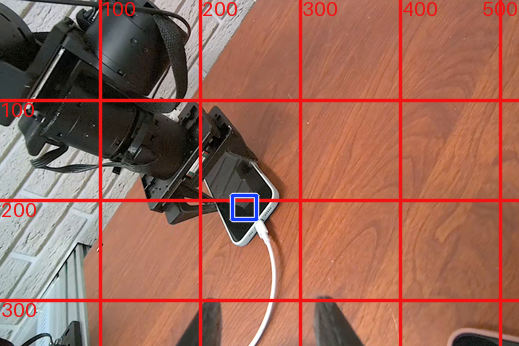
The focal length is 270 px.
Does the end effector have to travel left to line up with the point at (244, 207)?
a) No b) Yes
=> b
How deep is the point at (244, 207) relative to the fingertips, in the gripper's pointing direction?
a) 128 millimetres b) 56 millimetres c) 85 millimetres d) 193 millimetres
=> d
